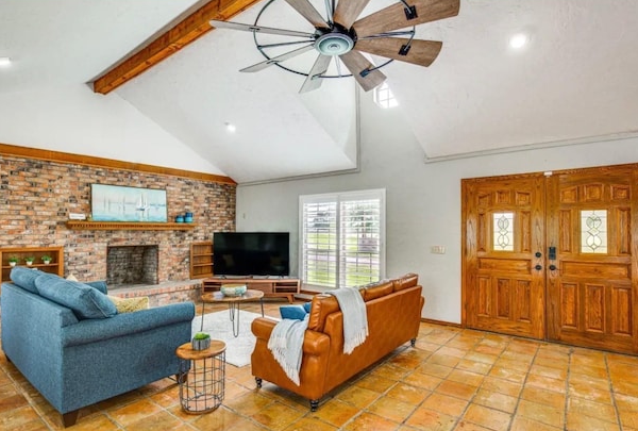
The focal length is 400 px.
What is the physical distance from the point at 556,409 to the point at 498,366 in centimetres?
91

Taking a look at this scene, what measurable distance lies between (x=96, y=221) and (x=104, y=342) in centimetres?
376

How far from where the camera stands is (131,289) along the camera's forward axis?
6678 mm

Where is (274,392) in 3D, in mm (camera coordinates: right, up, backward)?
(-400, -1604, -3608)

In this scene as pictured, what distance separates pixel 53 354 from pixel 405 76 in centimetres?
437

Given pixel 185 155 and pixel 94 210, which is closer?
pixel 94 210

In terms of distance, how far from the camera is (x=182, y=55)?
5.28 meters

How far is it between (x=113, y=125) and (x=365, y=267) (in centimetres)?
483

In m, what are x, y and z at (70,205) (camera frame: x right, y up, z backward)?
(-3.85, 0.15, -6.21)

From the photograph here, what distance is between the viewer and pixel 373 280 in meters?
6.50

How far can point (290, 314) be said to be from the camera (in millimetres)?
4035

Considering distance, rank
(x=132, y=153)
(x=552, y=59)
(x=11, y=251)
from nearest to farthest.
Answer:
(x=552, y=59)
(x=11, y=251)
(x=132, y=153)

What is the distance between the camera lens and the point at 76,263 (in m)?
6.24

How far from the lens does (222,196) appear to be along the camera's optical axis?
8571 mm

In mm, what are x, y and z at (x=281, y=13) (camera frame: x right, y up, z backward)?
(-417, 2233, -4434)

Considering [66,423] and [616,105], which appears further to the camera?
[616,105]

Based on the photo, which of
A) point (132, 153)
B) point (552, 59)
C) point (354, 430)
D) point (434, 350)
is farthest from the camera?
point (132, 153)

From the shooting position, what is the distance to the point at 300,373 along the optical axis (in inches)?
128

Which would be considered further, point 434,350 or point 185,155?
point 185,155

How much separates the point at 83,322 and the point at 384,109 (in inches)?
200

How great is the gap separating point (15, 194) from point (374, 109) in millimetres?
5450

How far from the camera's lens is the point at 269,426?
3.05 metres

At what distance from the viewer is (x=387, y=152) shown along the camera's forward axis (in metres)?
6.42
